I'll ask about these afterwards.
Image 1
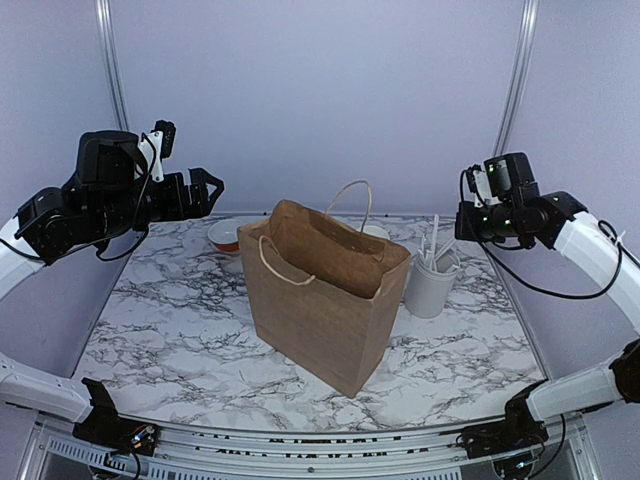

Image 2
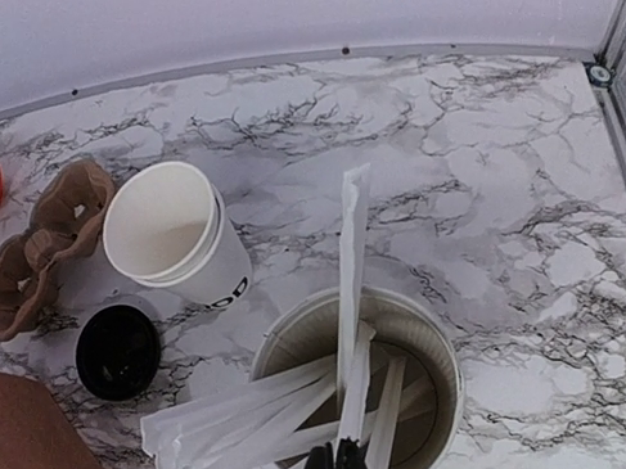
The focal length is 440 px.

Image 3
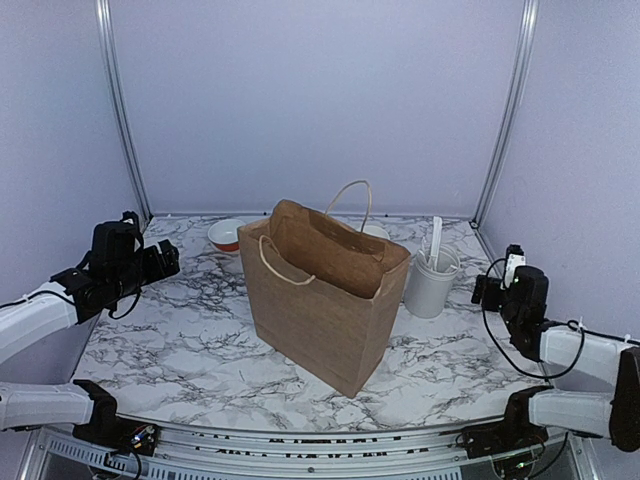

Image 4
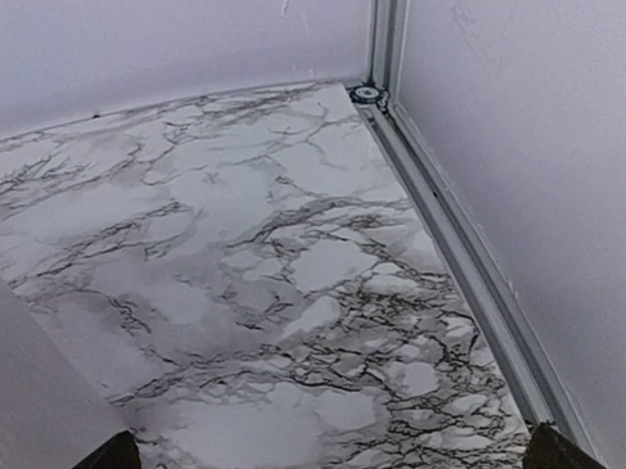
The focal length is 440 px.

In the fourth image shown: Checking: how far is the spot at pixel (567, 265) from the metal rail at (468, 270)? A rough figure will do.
approximately 0.07 meters

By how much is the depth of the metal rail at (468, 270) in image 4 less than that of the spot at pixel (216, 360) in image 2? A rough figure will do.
0.06 meters

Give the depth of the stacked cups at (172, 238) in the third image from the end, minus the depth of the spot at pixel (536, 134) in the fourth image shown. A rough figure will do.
0.06 meters

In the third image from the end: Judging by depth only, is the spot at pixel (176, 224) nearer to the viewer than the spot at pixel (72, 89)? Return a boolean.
true

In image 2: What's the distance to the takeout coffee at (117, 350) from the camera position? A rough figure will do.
approximately 0.39 meters

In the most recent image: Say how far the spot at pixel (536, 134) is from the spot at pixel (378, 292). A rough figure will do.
approximately 0.15 meters

